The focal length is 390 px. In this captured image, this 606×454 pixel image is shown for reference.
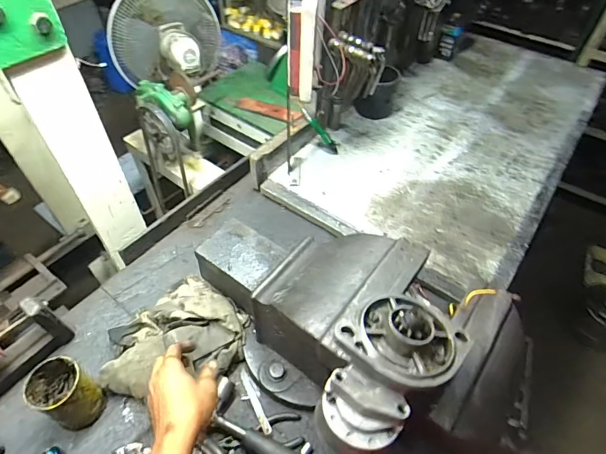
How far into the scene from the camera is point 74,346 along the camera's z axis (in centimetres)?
71.2

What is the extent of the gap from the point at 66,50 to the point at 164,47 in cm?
88.9

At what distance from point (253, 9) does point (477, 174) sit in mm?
1190

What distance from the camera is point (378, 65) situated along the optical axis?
91.1 centimetres

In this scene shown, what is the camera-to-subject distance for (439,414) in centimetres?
39.3

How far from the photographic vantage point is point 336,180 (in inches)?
38.78

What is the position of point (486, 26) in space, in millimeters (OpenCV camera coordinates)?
(1124, -1237, 2400)

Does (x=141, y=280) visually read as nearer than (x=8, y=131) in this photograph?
Yes

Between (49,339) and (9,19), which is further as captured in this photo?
(49,339)

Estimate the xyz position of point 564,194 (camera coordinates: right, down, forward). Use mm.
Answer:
(1398, -173, 2095)

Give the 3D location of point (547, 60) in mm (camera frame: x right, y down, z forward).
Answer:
(864, -591, 1384)

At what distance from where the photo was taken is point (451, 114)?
47.57 inches

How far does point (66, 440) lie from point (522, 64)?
1.695 meters

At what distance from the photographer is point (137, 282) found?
2.641ft

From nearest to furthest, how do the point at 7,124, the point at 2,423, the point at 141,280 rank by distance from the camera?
the point at 2,423, the point at 141,280, the point at 7,124

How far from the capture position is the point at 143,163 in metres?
1.299

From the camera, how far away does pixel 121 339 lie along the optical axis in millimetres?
686

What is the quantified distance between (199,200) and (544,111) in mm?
1080

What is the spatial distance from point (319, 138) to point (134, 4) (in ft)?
3.088

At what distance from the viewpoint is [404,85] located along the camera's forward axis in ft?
4.269

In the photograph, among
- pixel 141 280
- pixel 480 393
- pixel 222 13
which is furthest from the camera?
pixel 222 13

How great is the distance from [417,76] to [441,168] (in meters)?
0.487

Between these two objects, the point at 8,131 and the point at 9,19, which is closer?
the point at 9,19
